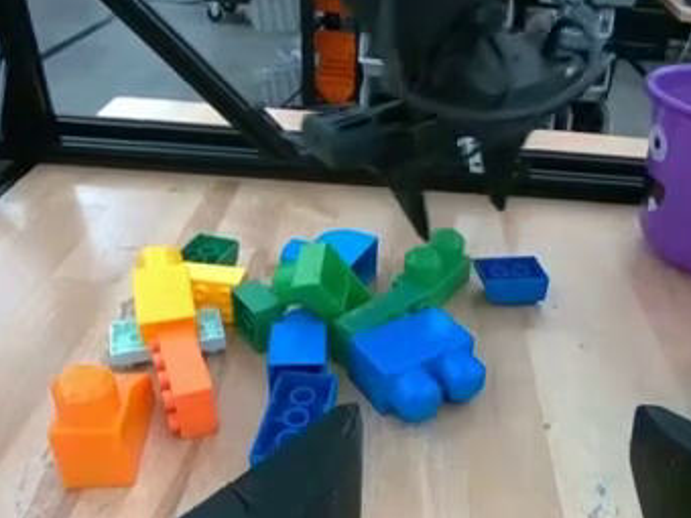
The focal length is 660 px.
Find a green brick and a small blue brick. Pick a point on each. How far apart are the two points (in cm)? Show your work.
Green brick: pixel (259, 309), depth ≈ 38.4 cm
Small blue brick: pixel (515, 283), depth ≈ 45.3 cm
Offset in the image plane ≈ 15.8 cm
Depth offset = 45.3 − 38.4 = 6.9 cm
Total distance = √(offset in the image plane² + depth offset²) = √(15.8² + 6.9²) = 17.2 cm
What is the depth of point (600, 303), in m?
0.478
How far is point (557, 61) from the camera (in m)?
0.353
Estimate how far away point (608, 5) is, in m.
1.935
